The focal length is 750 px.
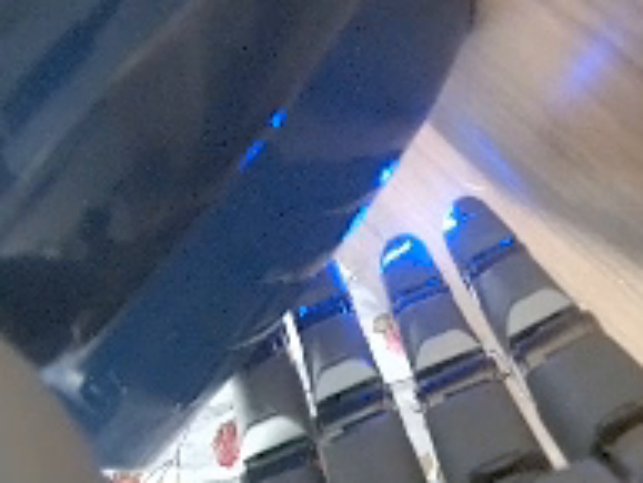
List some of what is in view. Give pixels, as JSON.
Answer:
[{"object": "mug", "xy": [184, 61]}]

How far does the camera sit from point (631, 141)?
0.133 meters

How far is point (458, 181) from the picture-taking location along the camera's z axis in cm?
23.5

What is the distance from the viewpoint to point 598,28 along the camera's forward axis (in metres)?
0.121

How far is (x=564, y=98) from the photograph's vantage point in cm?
14.4

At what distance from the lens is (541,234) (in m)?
0.202

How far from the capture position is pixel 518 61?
15.1 centimetres
